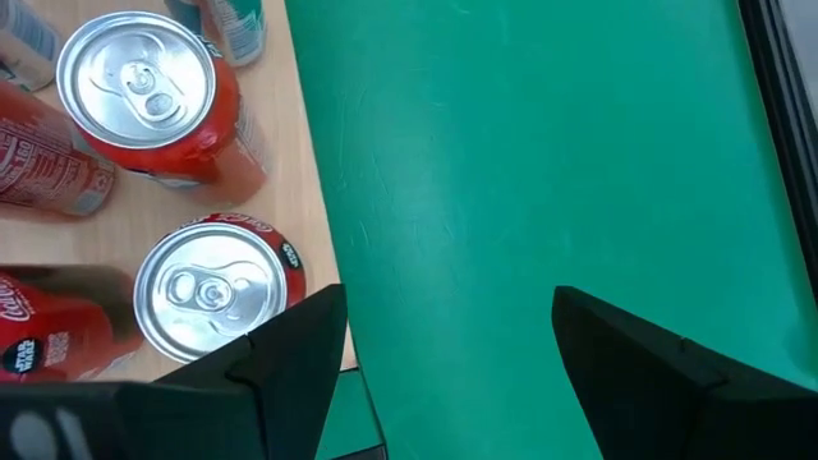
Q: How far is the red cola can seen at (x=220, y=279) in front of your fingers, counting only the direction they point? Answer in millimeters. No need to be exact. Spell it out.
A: forty-two millimetres
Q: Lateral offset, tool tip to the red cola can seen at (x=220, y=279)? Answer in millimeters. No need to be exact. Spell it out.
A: left eighty-one millimetres
